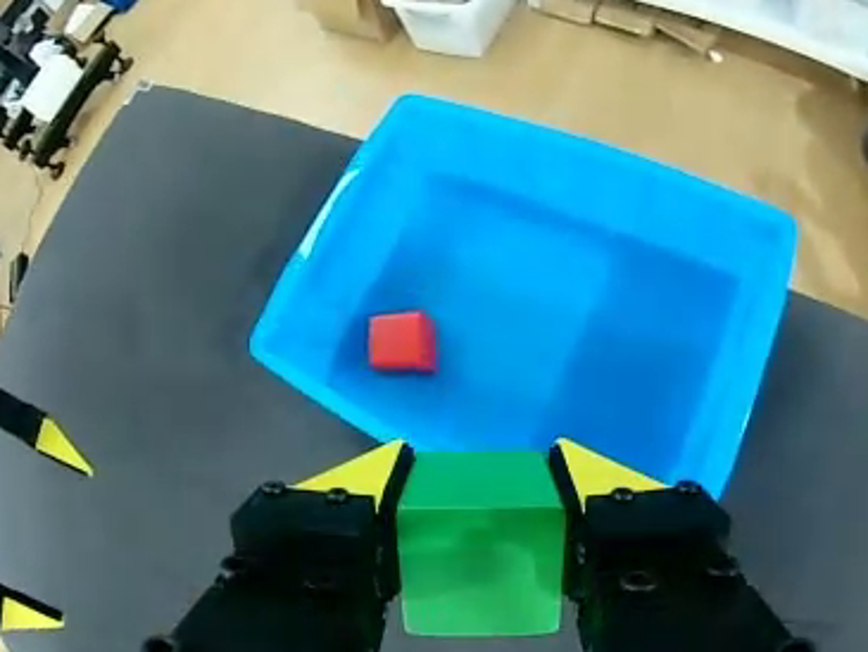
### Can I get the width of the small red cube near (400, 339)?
about 34mm

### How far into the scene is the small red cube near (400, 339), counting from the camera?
about 257mm

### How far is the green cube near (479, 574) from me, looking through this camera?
about 87mm

